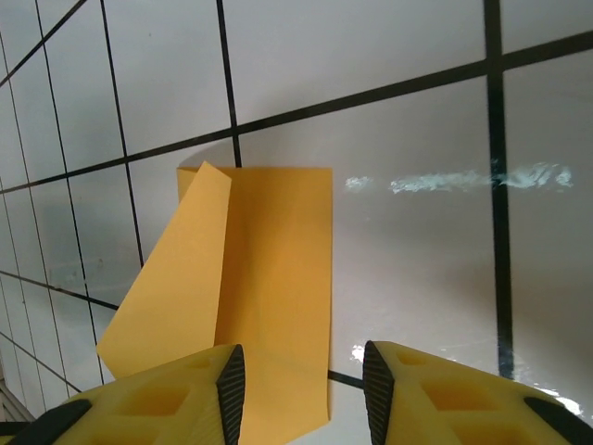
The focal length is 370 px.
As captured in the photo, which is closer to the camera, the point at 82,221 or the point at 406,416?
the point at 406,416

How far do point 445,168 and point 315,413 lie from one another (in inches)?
4.37

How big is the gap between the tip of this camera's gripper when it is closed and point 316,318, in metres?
0.05

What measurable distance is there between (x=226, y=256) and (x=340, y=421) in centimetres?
8.6

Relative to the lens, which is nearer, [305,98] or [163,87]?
[305,98]

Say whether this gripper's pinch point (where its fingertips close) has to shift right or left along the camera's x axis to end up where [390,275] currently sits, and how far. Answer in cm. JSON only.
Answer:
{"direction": "right", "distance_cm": 2.9}

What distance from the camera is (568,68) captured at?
8.3 centimetres

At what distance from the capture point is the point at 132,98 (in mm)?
204

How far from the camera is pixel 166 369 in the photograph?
75mm

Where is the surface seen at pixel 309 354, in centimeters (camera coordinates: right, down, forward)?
(0.6, 5.2, 14.8)

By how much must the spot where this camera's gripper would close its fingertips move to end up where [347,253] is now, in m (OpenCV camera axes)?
(0.016, -0.025, 0.036)

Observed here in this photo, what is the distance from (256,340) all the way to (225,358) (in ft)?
0.30

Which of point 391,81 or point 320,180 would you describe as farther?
point 320,180

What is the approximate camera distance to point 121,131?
8.61 inches

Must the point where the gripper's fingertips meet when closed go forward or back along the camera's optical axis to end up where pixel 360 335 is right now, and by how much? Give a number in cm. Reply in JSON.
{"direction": "forward", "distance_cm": 3.8}

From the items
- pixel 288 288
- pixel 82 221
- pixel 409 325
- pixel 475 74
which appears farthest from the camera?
pixel 82 221

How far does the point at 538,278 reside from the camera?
0.09 meters

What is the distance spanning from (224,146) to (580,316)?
13.7 cm

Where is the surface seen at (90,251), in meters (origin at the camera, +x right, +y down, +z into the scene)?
(-0.157, 0.019, 0.277)

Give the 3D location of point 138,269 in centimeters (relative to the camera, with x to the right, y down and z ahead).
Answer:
(-10.0, 2.7, 23.1)

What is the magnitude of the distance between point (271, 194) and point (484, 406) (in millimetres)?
105

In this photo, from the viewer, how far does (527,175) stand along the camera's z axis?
0.300ft

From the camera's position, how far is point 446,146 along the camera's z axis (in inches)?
4.05

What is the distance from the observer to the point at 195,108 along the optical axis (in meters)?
0.17

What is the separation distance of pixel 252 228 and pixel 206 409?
0.325ft

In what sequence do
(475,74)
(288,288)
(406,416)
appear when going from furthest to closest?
(288,288) > (475,74) > (406,416)

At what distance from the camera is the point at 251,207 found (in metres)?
0.16
